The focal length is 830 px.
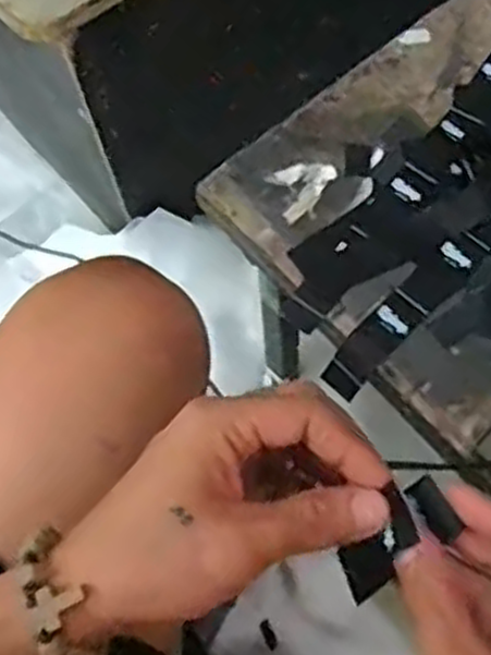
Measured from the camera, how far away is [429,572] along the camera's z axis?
33.5 cm

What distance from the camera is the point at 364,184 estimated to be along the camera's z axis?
546 mm

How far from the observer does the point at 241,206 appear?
0.539 m

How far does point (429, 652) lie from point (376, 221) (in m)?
0.285

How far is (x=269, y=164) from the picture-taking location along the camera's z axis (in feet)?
1.800

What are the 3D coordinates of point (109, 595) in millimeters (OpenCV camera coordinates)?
(-50, 97, 326)

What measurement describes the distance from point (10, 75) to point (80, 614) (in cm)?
66.1

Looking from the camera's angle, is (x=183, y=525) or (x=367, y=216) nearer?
(x=183, y=525)

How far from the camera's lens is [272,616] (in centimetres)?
81.6

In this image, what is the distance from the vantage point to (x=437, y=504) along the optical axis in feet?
1.135

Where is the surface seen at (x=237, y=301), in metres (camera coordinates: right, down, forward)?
(-0.008, -0.029, 0.891)

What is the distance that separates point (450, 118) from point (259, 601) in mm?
487

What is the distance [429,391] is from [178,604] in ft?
0.720

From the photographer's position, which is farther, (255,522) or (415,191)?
(415,191)

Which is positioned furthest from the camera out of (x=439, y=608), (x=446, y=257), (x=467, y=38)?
(x=467, y=38)

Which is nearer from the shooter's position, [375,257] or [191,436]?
[191,436]

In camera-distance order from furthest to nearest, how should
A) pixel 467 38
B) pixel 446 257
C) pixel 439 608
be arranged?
pixel 467 38
pixel 446 257
pixel 439 608

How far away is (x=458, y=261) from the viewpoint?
1.707ft

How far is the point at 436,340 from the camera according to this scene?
0.505 m

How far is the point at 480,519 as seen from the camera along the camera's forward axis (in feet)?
1.086

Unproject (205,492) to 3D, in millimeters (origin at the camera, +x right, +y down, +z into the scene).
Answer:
(-15, 62, 332)

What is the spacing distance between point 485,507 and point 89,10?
436mm

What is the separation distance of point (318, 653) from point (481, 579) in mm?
501
